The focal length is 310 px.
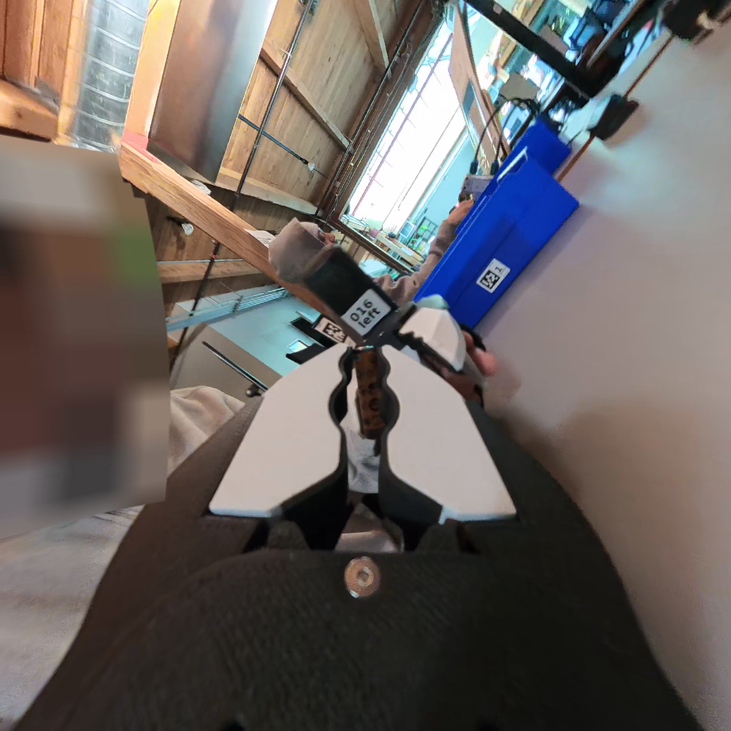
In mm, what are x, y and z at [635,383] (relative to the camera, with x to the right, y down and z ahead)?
(140, 9, 160)

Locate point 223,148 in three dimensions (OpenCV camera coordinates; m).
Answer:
(-0.941, -1.435, 2.030)

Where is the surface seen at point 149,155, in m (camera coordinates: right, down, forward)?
(-1.462, -1.415, 2.071)

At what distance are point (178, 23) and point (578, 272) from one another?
9.210 feet

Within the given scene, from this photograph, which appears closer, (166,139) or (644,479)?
(644,479)

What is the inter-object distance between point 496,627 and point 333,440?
0.161ft

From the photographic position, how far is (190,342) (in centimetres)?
452.0

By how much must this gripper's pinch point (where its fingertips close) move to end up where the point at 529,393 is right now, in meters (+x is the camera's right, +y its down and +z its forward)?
(0.128, 0.029, 0.095)

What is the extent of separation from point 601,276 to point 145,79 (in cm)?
278.3

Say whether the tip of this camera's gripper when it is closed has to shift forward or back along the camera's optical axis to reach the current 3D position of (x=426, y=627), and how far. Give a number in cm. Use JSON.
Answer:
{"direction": "back", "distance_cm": 10.0}

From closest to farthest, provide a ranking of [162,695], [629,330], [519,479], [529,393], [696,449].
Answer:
[162,695], [519,479], [696,449], [629,330], [529,393]

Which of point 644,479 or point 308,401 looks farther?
point 644,479

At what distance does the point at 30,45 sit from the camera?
1771 millimetres

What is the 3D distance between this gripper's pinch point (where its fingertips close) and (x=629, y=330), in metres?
0.167

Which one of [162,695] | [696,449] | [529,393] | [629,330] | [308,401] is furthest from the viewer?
[529,393]

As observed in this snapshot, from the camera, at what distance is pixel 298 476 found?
0.234ft

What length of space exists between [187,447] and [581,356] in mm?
401

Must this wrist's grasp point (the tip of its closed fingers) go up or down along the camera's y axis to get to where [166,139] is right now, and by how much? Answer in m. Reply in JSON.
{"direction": "up", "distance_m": 1.523}

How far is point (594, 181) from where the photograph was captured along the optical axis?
414mm

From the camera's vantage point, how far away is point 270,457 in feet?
0.249

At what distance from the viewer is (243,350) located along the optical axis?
4374 mm

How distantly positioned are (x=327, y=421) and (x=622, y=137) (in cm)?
59.5

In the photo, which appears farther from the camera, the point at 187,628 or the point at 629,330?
the point at 629,330

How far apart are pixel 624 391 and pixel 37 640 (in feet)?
1.328

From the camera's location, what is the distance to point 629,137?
15.87 inches

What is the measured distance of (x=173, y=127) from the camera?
204.2cm

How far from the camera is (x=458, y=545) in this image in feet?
0.203
